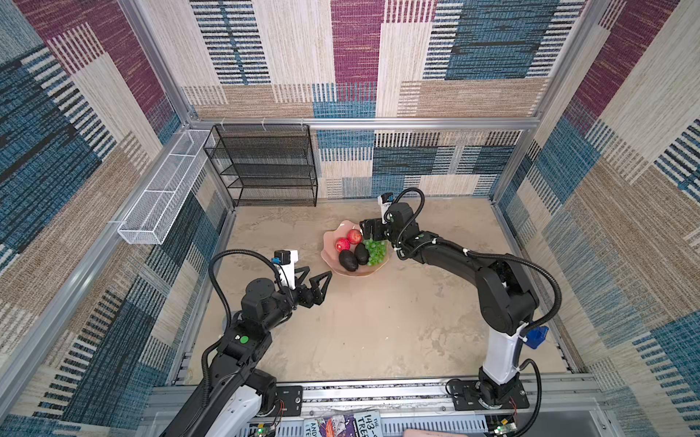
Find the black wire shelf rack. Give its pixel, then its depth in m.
(256, 165), 1.124 m
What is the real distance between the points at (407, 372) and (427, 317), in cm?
17.9
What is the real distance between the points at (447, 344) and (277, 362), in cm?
51.5
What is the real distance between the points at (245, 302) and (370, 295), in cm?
49.5
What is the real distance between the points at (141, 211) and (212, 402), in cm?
51.0
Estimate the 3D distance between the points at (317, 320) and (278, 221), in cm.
47.3
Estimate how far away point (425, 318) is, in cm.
89.8
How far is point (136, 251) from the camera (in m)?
0.732
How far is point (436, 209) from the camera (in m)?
1.201
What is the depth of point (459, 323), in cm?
88.6
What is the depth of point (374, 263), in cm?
97.5
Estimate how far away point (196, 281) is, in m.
1.005
